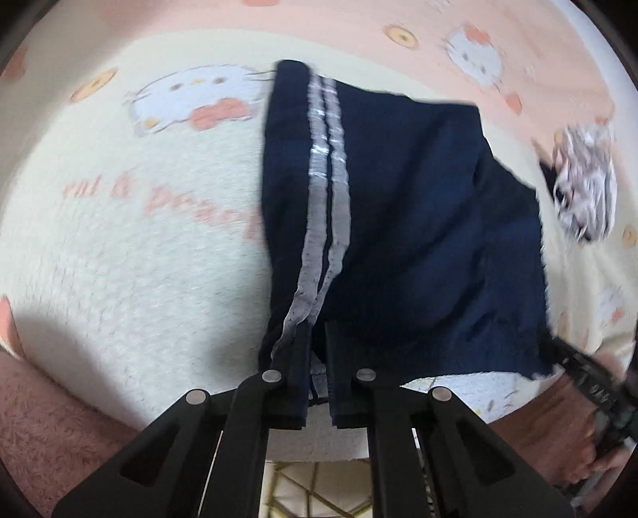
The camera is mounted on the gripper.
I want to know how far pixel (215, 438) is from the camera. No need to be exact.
6 centimeters.
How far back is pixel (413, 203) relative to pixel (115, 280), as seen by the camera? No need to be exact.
4 centimeters.
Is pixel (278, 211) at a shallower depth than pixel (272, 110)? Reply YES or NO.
YES.
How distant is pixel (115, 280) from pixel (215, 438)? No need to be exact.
12 centimeters.
